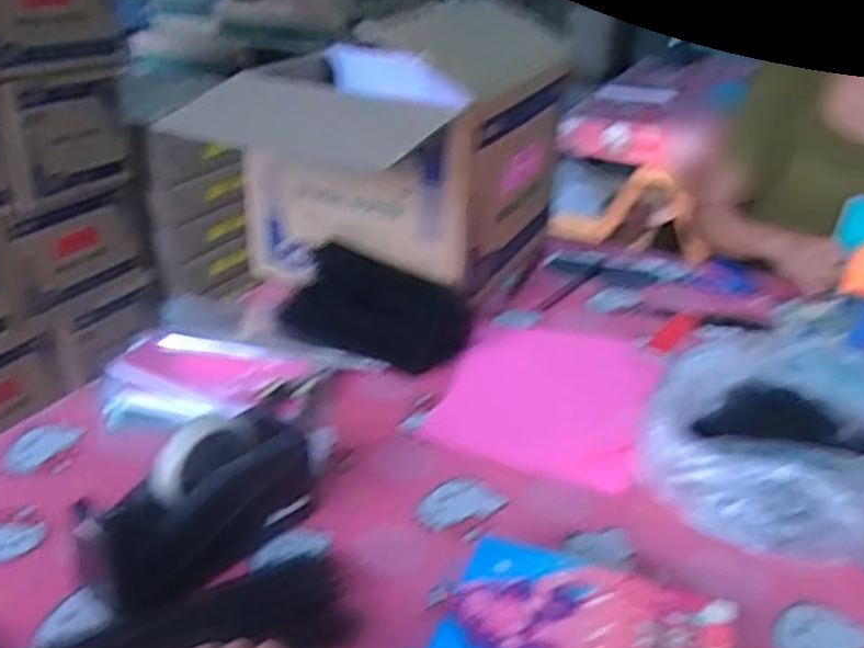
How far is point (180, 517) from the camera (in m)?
0.619
